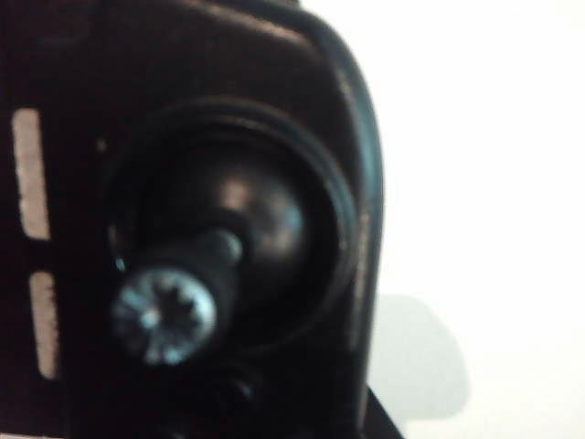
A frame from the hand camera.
Please tell me the depth of pixel (1, 306) as seen from the camera. [inches] Roughly is fine.
~3 inches
How far into the scene is pixel (3, 315), counting from the camera? [inches] Roughly is fine.
~3 inches
What distance is pixel (2, 246) from the camera at? [inches] Roughly is fine.
~3 inches
